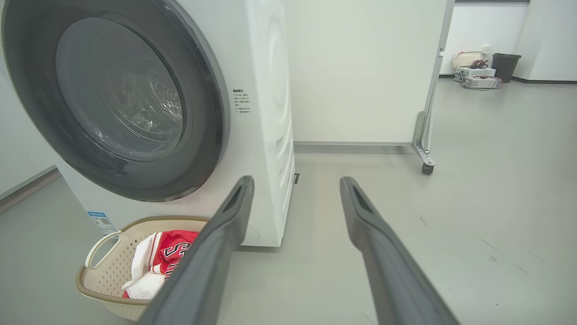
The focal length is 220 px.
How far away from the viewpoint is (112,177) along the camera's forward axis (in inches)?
21.01

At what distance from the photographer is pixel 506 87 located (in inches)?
87.19

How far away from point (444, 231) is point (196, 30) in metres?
0.836

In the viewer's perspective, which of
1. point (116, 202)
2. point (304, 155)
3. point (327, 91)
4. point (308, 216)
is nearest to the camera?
point (116, 202)

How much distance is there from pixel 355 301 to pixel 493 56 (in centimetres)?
320.4

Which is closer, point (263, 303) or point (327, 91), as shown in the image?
point (263, 303)

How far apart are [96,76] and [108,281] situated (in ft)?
1.572

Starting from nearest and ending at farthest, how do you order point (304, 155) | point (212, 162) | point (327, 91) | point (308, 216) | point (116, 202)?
1. point (212, 162)
2. point (116, 202)
3. point (308, 216)
4. point (327, 91)
5. point (304, 155)

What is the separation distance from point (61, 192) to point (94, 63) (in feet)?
3.312

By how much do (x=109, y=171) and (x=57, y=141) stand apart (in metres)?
0.138

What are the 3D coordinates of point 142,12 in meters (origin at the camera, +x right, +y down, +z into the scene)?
(-0.228, -0.264, 0.333)

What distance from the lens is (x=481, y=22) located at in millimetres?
2259

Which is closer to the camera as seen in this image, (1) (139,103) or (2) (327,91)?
(1) (139,103)

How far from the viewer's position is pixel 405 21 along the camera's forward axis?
79.9 centimetres

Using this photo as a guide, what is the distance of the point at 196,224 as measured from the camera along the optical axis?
600mm

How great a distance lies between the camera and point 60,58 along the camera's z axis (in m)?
0.422

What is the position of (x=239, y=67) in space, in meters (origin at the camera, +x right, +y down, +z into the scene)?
(-0.088, -0.205, 0.397)

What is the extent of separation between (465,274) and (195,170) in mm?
719

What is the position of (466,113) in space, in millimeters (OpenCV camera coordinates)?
(1348, -502, 1611)

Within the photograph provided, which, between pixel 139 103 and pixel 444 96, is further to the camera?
pixel 444 96

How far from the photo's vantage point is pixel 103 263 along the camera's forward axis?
52.2cm

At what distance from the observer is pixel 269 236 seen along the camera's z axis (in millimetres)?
636

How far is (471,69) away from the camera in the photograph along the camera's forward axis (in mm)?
2334
